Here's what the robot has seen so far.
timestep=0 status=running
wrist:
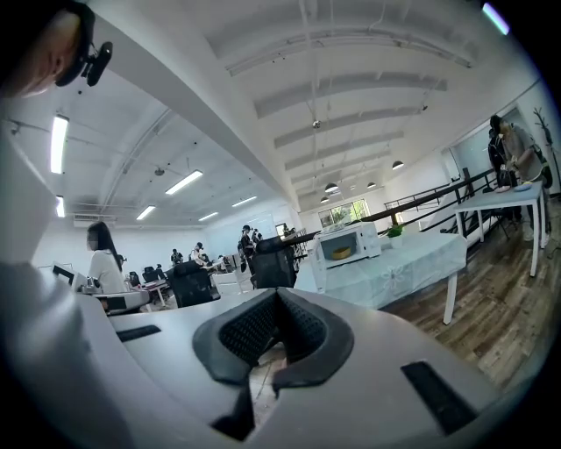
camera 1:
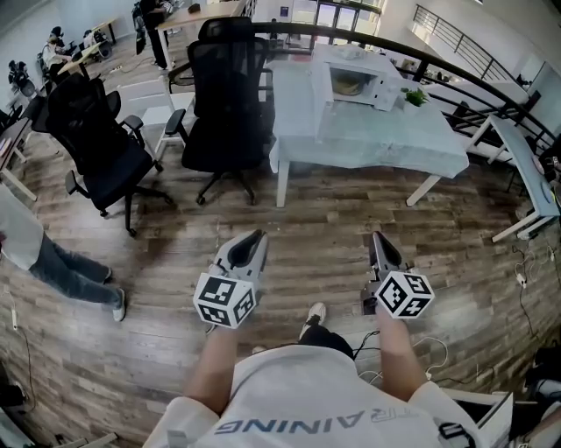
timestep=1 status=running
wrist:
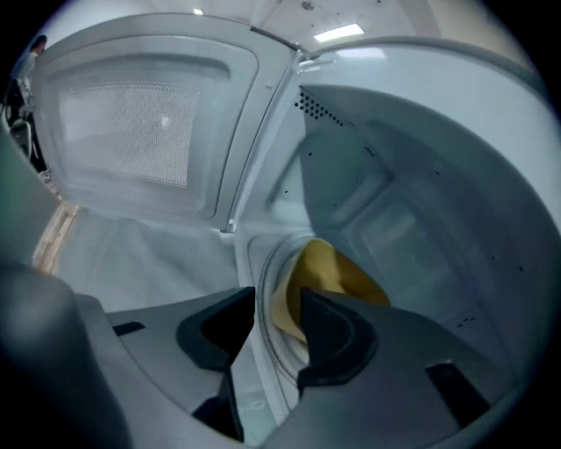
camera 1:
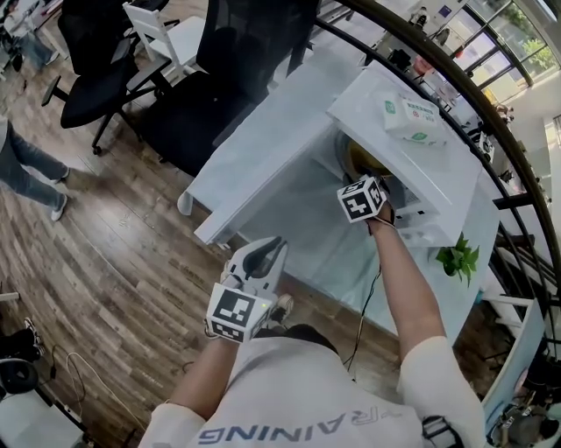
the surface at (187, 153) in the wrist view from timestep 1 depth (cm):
12
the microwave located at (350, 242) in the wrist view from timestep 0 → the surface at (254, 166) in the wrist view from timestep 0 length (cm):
161
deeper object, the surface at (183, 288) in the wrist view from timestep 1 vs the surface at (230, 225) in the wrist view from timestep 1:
surface at (230, 225) in the wrist view from timestep 1
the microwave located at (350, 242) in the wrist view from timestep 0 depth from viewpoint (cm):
104
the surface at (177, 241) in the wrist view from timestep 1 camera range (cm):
17
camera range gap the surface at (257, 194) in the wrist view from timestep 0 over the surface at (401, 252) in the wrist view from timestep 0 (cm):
558
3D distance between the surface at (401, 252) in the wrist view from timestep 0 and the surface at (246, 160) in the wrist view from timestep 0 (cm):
189
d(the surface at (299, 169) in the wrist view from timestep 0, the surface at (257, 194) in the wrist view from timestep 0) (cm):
225
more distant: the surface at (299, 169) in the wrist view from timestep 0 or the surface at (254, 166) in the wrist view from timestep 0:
surface at (299, 169) in the wrist view from timestep 0
